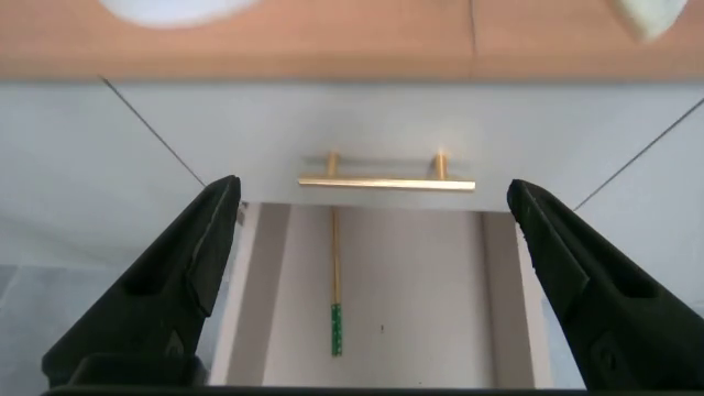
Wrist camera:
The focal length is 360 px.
1. Please compute the straight-line distance between the point at (498, 373) and the point at (509, 45). [mm] Just the number.
427
2. Depth of the point at (598, 155) from the viewer in mm? Just the number.
313
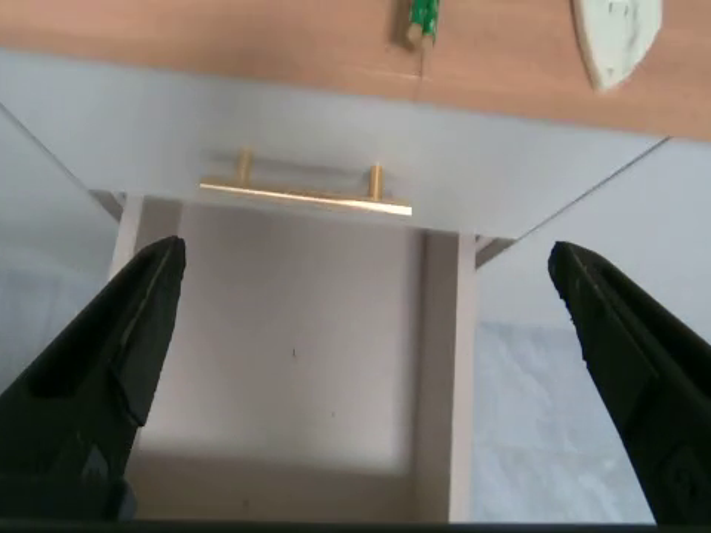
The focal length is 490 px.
3. Please compute the straight-line distance between the point at (568, 345) and the point at (188, 52). [mm] Just the number.
965
4. Depth of the point at (568, 345) from the viewer in mm? Just the number.
1003
